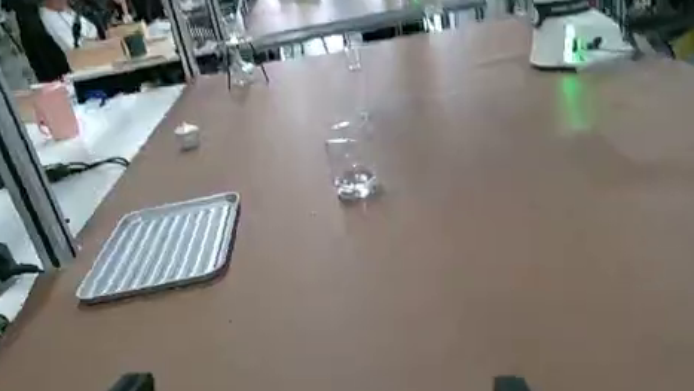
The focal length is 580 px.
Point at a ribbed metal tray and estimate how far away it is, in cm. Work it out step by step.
Position in the image: (168, 246)
Edge pixels: (95, 261), (233, 233)
Apparent span = √((233 - 95)² + (261 - 233)²) = 141 px
Real span ≈ 20.3 cm
Distance = focal length × real span / apparent span = 580 × 20.3 / 141 = 83.5 cm
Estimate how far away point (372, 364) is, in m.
0.542
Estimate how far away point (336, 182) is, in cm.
93.2
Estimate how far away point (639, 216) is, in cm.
68.7
